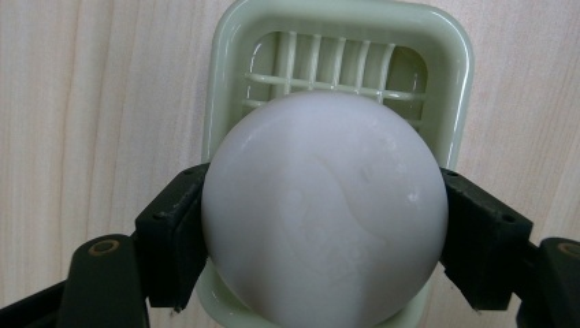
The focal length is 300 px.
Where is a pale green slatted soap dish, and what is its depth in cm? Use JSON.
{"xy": [383, 51], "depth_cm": 10.3}
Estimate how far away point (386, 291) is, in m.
0.071
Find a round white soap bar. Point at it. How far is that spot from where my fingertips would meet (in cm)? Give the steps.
Where the fingertips would meet: at (315, 183), depth: about 11.4 cm
Round white soap bar: at (324, 201), depth: about 6.8 cm
Forward = object depth - fingertip depth = 6.8 - 11.4 = -4.6 cm
Right of the fingertips: about -0.2 cm
Down from the fingertips: about 0.1 cm
Distance = sqrt(forward^2 + right^2 + down^2) = sqrt((-4.6)^2 + (-0.2)^2 + 0.1^2) = 4.6 cm
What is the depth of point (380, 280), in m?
0.070
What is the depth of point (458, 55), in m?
0.089
